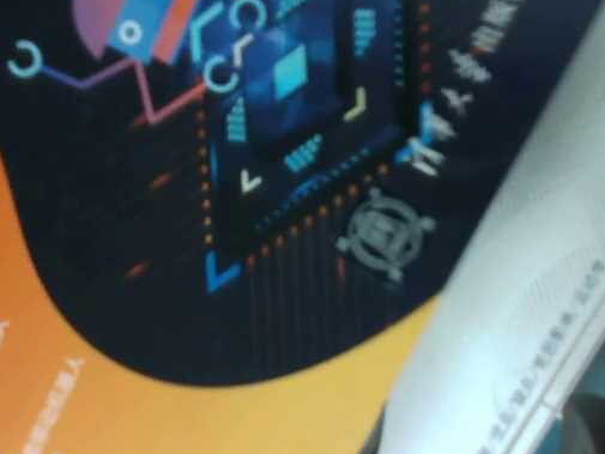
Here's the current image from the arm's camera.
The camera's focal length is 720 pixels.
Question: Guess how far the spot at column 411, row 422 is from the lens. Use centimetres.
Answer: 14.8 centimetres

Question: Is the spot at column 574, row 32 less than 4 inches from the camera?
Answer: Nope

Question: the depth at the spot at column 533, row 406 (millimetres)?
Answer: 140 millimetres

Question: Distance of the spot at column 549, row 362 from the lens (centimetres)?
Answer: 13.9 centimetres

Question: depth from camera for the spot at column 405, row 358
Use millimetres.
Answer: 149 millimetres

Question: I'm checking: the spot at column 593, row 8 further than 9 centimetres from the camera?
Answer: Yep

